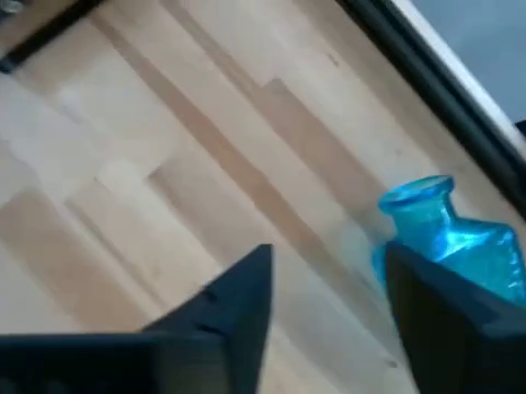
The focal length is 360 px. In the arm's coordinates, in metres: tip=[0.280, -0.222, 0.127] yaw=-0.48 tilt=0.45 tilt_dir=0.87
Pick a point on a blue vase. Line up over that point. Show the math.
Blue vase: pixel (470, 245)
Where the gripper would land: (291, 240)
Gap right in the image ~ 0.087 m
Gap up in the image ~ 0.000 m
Image right, in the arm's axes = (cos(yaw), sin(yaw)) = (cos(-0.48), sin(-0.48)) = (0.887, -0.462)
Image up, in the arm's axes = (-sin(yaw), cos(yaw)) = (0.462, 0.887)
Move = gap right * image right + gap up * image up = 0.087 * (0.887, -0.462) + 0.000 * (0.462, 0.887) = (0.077, -0.040) m
New position = tip + move = (0.280, -0.222) + (0.077, -0.040) = (0.357, -0.262) m
Length of the move = sqrt(0.077**2 + (-0.040)**2) = 0.087 m
Already lined up (within 0.02 m)? 0.087 >= 0.02, so no
